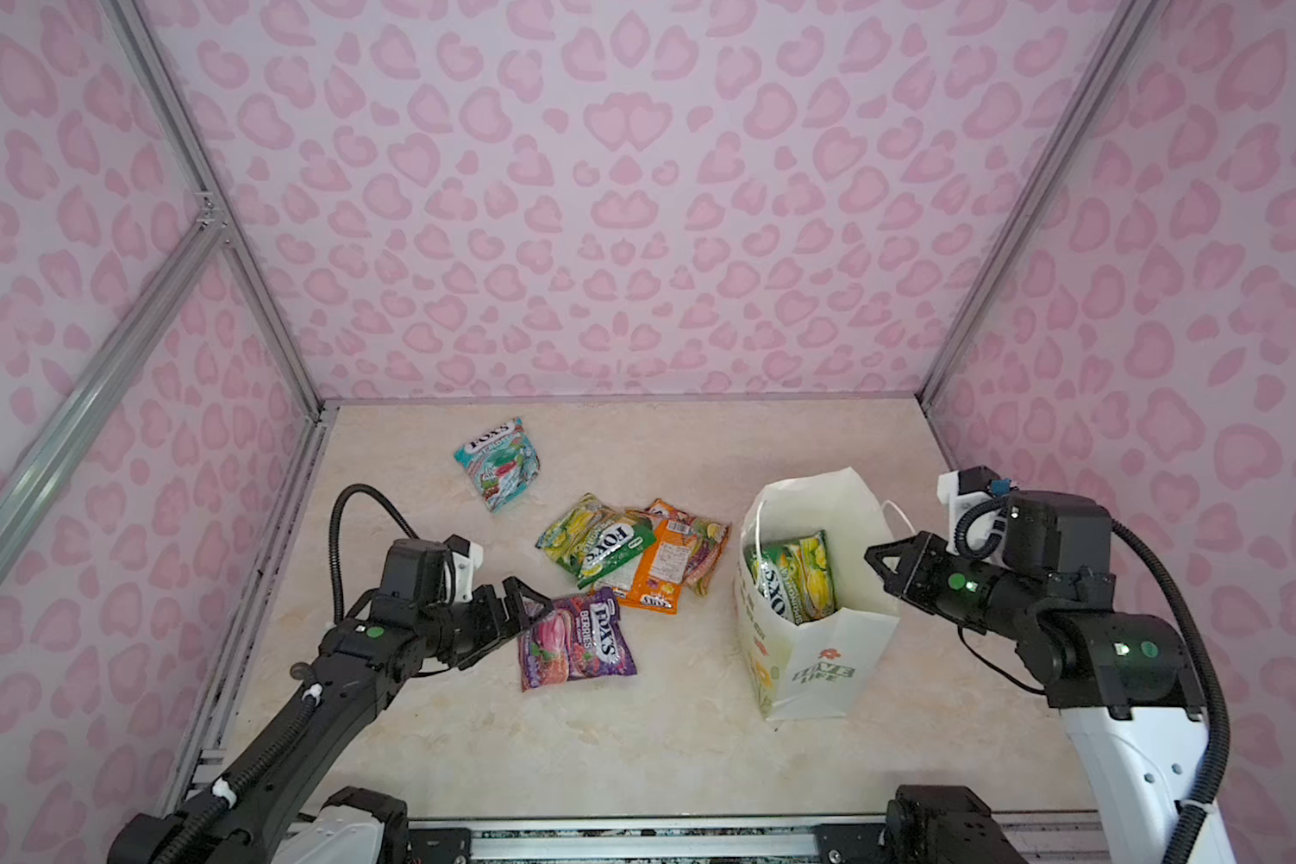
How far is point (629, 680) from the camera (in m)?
0.885
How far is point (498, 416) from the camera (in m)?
1.203
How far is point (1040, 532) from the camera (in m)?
0.503
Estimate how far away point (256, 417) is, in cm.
108.3
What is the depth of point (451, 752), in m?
0.833
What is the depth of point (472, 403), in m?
1.246
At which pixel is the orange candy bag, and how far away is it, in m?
(683, 551), 0.964 m
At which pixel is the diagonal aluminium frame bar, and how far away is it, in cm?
(78, 400), 68.1 cm
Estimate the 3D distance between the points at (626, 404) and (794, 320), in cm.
33.7
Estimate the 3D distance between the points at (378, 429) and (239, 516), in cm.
27.2
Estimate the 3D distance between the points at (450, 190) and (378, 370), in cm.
39.1
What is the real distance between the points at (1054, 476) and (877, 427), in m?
0.303
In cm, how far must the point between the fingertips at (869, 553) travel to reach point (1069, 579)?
22.1
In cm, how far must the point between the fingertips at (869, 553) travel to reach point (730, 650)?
29.3
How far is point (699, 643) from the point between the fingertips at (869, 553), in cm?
31.4
